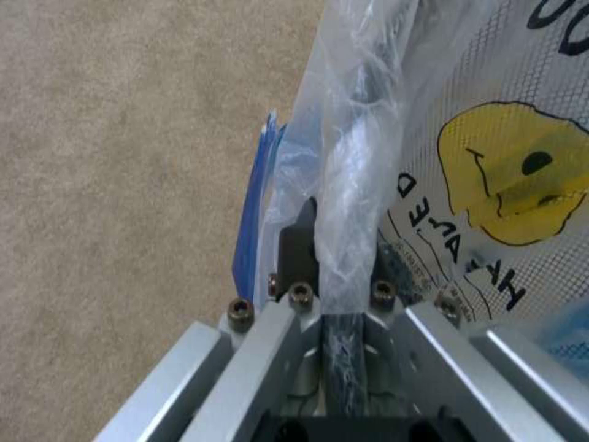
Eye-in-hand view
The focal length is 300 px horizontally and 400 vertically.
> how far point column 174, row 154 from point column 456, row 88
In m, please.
0.388
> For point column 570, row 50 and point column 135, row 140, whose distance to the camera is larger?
point column 135, row 140
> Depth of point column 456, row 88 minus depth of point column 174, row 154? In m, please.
-0.260
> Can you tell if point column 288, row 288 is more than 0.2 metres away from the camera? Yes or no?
No
